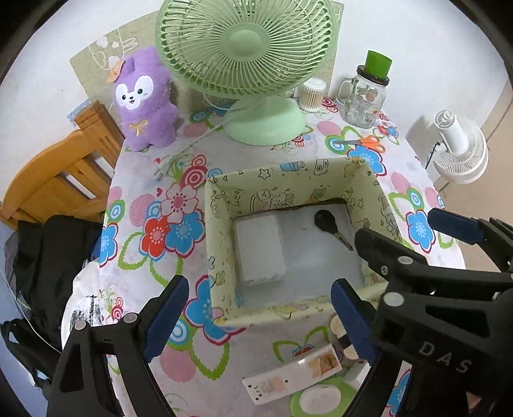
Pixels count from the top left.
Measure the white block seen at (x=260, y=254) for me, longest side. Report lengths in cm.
About 8.1 cm.

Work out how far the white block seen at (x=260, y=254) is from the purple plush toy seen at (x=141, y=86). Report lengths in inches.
About 14.3 in.

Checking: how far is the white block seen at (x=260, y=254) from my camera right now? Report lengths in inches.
About 9.1 in.

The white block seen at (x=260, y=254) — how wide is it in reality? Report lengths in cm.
About 5.2 cm.

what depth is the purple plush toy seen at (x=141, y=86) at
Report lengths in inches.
About 9.8 in.

